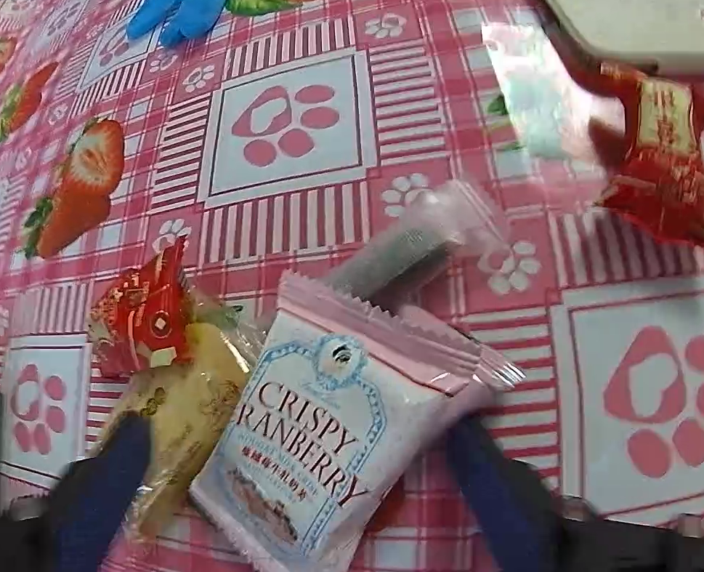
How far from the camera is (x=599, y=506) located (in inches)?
3.91

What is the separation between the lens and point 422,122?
0.502 feet

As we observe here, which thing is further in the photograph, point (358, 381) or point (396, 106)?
point (396, 106)

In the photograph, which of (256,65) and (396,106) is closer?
(396,106)

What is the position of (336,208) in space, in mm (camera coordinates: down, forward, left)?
(-26, 151, 5)

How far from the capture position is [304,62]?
0.179 m

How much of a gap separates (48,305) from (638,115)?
24.7 centimetres

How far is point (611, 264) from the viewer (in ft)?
0.391

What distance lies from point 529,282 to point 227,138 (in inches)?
5.15

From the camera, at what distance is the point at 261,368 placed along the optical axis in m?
0.104

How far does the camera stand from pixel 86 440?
0.490ft

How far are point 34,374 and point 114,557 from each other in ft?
0.308

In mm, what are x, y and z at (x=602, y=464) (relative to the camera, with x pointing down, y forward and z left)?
(48, 103, -71)

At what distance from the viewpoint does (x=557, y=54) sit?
14.7 cm

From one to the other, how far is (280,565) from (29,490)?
0.474 feet

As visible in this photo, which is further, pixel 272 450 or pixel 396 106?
pixel 396 106

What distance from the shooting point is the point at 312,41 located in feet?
0.599

